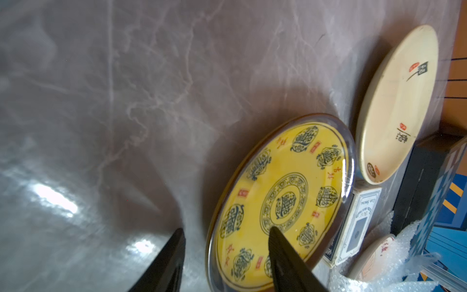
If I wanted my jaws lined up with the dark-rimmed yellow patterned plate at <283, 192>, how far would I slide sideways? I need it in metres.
About 0.045 m right, I think.
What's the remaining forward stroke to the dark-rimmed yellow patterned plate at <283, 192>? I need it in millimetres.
Around 39 mm forward.
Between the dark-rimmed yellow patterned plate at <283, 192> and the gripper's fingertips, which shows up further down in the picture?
In the picture, the gripper's fingertips appear further down.
